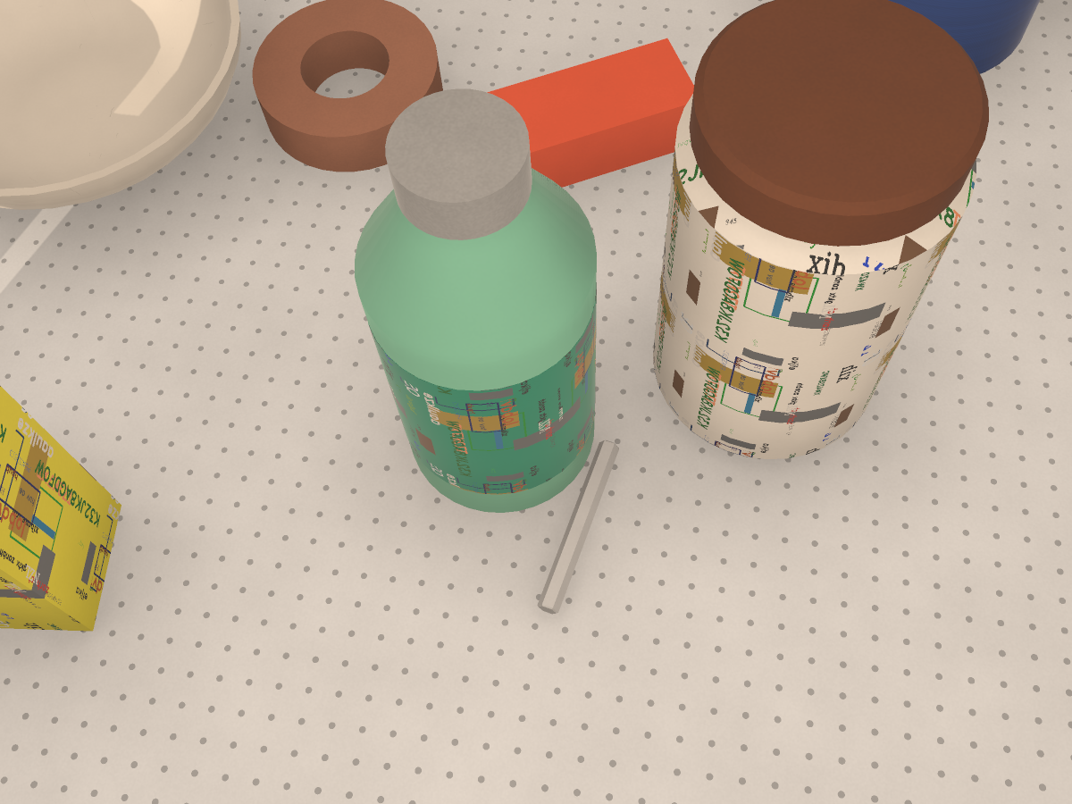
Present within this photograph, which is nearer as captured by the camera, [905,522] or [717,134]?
[717,134]

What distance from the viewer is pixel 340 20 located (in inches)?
16.08

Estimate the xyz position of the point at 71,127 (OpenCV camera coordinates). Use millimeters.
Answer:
(-171, -101, 410)

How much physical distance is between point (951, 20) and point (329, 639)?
0.950 ft

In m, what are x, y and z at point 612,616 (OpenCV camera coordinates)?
(0.022, 0.062, 0.323)

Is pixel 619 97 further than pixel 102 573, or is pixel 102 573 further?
pixel 619 97

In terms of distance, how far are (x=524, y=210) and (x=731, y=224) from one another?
4.7 centimetres

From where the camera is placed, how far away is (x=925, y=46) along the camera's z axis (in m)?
0.249

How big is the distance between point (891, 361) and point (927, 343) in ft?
0.045

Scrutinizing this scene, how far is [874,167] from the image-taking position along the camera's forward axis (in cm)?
23.5

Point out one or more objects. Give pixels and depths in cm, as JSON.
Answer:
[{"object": "jar", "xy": [808, 215], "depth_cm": 23.5}, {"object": "bottle", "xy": [481, 305], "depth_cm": 24.7}]

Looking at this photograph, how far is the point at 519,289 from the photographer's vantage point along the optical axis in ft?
0.813

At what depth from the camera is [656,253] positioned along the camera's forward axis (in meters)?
0.379

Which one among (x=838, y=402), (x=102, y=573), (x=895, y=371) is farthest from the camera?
(x=895, y=371)

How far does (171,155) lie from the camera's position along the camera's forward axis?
1.229ft

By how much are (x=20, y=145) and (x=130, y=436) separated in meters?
0.131

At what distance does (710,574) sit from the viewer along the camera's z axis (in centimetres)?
32.8

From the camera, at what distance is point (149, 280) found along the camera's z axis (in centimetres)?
38.3
